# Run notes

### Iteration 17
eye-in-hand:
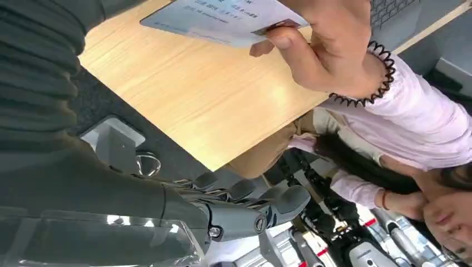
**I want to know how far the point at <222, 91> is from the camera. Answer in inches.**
approximately 18.2 inches


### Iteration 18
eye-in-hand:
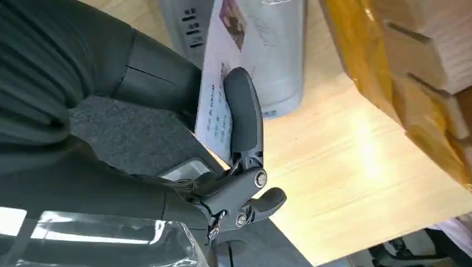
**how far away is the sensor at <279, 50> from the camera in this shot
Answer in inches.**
approximately 6.3 inches


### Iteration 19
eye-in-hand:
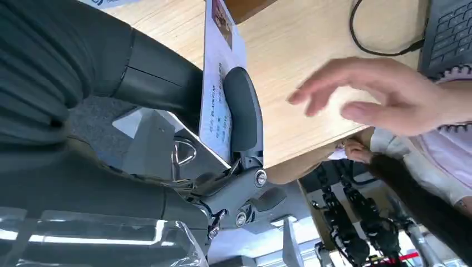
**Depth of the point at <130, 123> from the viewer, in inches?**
approximately 53.0 inches


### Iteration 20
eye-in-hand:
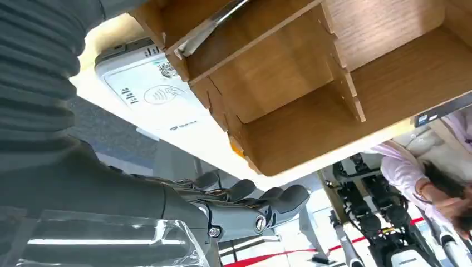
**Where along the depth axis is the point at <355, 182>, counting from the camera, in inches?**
approximately 73.5 inches

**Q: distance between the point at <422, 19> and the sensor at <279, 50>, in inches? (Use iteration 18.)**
approximately 3.4 inches

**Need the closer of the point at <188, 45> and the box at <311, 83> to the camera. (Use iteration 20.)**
the point at <188, 45>

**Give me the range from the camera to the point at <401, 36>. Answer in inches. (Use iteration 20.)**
approximately 8.2 inches

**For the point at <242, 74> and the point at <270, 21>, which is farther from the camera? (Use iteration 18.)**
the point at <270, 21>

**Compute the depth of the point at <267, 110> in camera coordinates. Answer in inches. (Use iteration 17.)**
approximately 22.3 inches

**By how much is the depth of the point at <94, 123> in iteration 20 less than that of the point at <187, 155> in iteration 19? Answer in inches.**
12.7 inches

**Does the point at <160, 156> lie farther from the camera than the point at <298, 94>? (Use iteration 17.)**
yes

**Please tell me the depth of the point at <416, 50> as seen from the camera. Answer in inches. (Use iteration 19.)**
approximately 15.2 inches

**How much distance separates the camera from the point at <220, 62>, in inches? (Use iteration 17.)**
approximately 16.1 inches

